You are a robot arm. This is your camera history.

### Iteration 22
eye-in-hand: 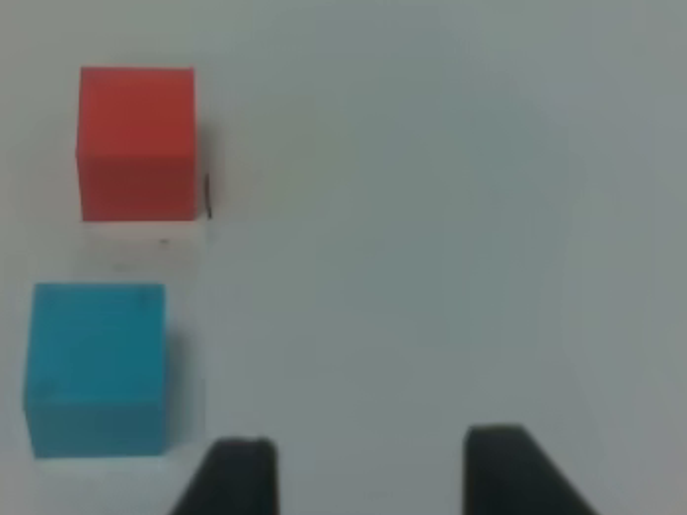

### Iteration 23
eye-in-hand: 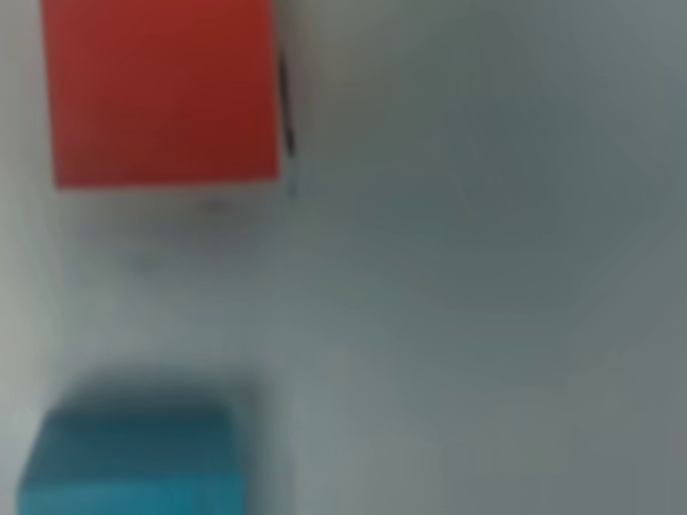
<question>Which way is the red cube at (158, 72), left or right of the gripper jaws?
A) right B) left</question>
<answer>B</answer>
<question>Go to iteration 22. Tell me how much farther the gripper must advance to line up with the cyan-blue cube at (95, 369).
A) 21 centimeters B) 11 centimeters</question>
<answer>A</answer>
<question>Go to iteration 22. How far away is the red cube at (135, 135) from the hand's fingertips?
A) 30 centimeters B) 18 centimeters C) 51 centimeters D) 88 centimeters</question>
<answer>A</answer>
